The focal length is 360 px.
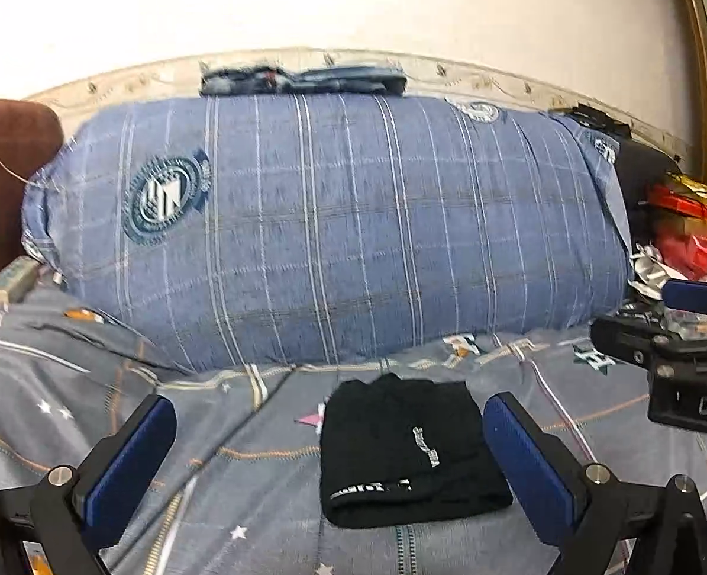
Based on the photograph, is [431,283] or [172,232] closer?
[172,232]

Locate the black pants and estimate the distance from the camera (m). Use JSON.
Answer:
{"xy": [409, 458], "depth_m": 0.317}

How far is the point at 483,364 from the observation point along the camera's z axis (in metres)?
0.54

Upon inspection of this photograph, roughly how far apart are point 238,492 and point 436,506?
0.20 meters

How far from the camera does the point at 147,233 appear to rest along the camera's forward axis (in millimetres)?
512

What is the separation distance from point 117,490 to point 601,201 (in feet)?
3.19

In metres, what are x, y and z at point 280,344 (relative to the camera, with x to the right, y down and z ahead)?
(-0.117, 0.092, 0.573)

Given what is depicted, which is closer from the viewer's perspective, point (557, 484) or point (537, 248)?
point (557, 484)

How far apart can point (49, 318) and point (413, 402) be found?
50.7 centimetres

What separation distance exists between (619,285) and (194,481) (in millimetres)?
955

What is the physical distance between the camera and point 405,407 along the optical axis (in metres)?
0.38

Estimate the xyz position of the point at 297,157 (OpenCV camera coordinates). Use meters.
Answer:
(-0.090, -0.214, 0.569)

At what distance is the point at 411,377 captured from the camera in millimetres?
528

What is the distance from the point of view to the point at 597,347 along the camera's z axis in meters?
0.15

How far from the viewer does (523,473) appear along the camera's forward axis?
0.09m

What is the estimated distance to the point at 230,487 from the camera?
319mm

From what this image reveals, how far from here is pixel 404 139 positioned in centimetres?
61.5

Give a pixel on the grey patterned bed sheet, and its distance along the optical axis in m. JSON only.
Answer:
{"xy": [252, 571], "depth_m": 0.235}

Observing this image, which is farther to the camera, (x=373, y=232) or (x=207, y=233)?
(x=373, y=232)
